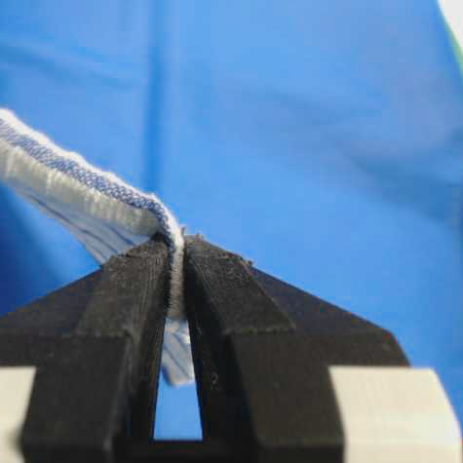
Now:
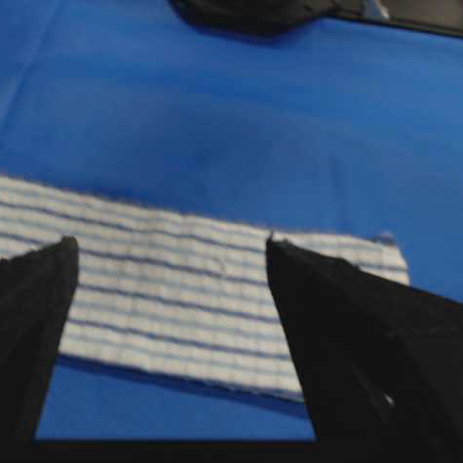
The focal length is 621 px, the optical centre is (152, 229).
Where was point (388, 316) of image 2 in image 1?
on the gripper
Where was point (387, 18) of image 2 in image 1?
out of view
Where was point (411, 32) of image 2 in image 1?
out of view
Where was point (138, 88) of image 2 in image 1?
out of view
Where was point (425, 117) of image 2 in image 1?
out of view
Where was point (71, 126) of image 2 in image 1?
out of view
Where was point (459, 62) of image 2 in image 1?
out of view
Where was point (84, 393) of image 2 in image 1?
out of view
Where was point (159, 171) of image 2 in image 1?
out of view
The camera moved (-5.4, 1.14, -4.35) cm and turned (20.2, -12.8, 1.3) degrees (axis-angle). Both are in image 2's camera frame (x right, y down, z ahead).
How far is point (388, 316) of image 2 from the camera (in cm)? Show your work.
In image 1: it moves with the camera, so can't triangulate
Estimated depth ≈ 9.5 cm
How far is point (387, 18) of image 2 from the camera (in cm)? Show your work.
In image 1: out of view, so can't triangulate
Estimated depth ≈ 66.6 cm
